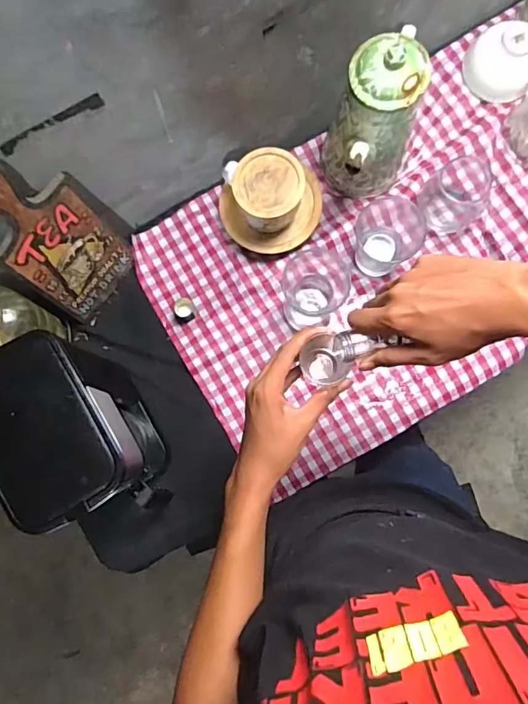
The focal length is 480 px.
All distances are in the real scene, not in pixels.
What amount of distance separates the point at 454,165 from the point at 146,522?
718 mm

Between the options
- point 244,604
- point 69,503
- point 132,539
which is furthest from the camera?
point 132,539

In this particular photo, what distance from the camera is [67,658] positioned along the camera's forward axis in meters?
1.34

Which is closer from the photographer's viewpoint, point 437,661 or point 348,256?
point 437,661

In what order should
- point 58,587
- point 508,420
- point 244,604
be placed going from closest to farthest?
point 244,604
point 58,587
point 508,420

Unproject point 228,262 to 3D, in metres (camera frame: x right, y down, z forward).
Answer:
(-0.060, -0.142, 0.790)

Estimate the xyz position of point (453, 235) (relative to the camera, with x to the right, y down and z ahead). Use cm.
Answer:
(29.5, -18.0, 78.9)

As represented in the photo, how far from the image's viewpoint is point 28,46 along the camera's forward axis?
1.527 ft

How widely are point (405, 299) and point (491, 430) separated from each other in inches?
48.76

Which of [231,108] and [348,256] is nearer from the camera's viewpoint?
[231,108]

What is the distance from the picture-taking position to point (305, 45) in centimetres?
66.2

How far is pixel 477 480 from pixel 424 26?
1.16m

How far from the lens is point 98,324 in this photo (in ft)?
2.58

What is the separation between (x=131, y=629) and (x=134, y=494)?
98.8cm

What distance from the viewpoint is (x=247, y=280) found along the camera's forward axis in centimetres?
78.1

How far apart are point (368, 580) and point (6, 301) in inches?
23.27

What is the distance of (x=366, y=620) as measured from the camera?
290mm

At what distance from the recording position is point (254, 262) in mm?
787

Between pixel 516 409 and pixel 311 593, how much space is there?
52.37 inches

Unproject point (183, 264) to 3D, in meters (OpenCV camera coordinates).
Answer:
(-0.133, -0.142, 0.798)

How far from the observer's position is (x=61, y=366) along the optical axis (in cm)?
50.6

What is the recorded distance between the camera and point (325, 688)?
249 mm

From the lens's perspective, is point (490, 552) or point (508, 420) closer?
point (490, 552)
